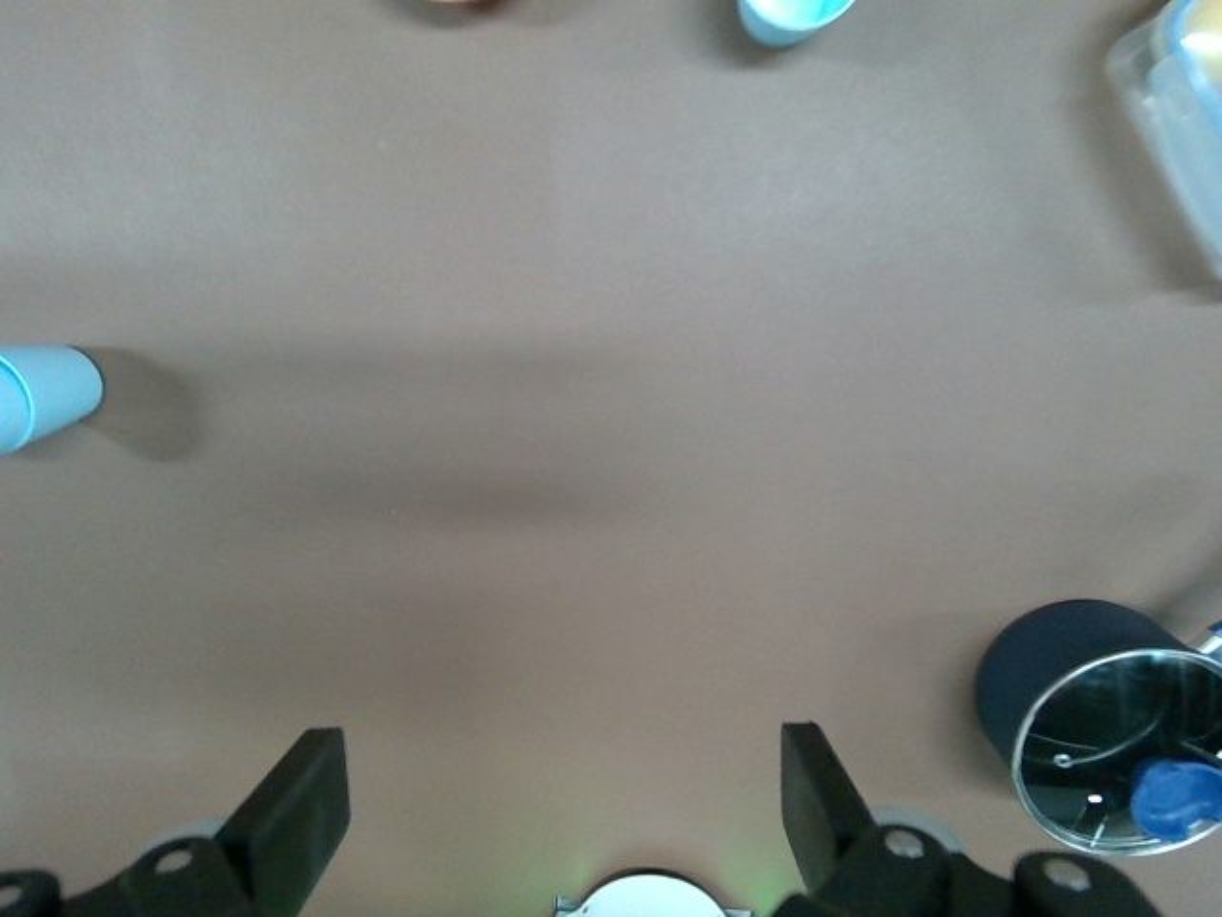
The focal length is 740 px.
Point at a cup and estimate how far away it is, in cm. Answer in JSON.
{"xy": [48, 383], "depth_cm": 51.0}
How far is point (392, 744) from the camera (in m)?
0.65
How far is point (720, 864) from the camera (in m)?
0.67
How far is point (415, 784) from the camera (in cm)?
66.4
